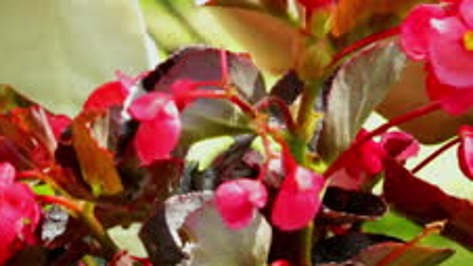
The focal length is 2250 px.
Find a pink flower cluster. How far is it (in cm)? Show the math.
Position in the image: (283, 202)
Endpoints: (216, 204), (323, 187)
Size in the image = sqrt((323 - 216)**2 + (204 - 187)**2) = 108 px
True size ~ 5.4 cm
Distance = focal length * true size / size in the image = 2250 * 5.4 / 108 = 112.5 cm
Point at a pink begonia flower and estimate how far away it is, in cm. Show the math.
Position in the image: (371, 158)
Endpoints: (329, 179), (411, 137)
Size in the image = sqrt((411 - 329)**2 + (179 - 137)**2) = 92 px
True size ~ 5.0 cm
Distance = focal length * true size / size in the image = 2250 * 5.0 / 92 = 122.3 cm
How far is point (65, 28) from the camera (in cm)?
180.5
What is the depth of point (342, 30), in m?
1.152
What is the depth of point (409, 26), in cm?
114.1
